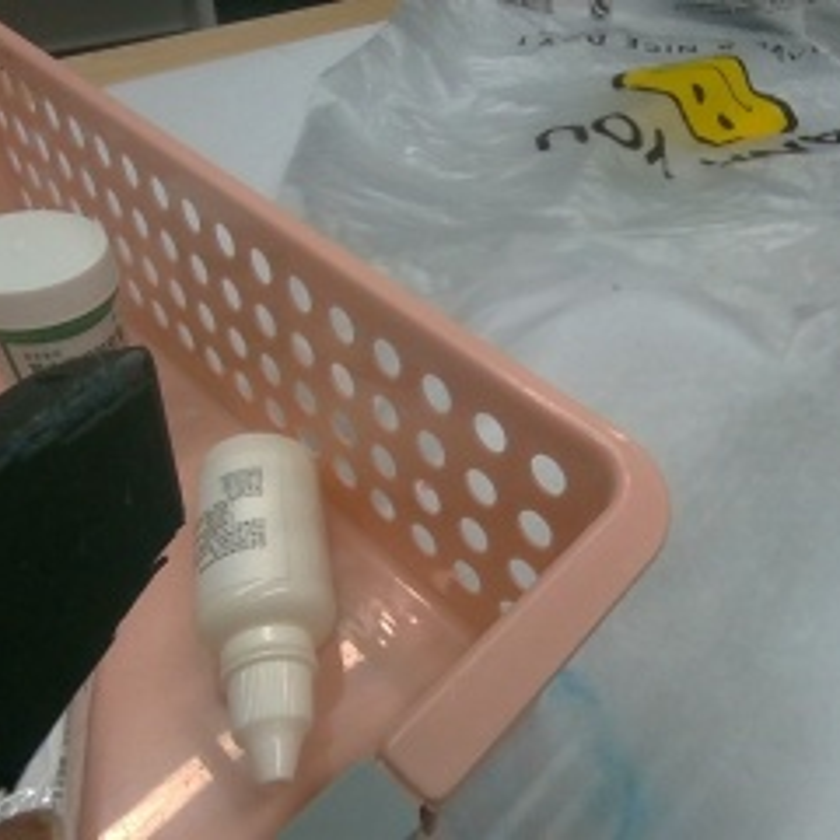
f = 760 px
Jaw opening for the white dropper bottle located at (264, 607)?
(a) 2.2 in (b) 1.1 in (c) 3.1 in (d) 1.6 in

b

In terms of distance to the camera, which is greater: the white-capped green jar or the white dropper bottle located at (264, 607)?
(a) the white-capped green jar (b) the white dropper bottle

a

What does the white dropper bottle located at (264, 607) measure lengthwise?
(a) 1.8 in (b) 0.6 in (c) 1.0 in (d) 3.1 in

d

